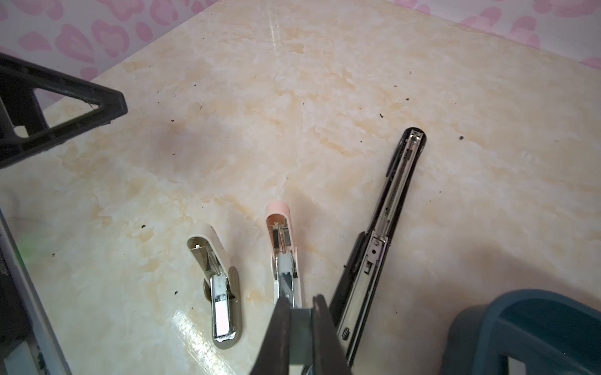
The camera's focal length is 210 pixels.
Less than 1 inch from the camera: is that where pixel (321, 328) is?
no
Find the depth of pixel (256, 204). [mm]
262 millimeters
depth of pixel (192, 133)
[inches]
12.6 inches
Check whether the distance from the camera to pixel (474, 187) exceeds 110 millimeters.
yes
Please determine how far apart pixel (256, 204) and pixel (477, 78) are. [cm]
38.0 centimeters
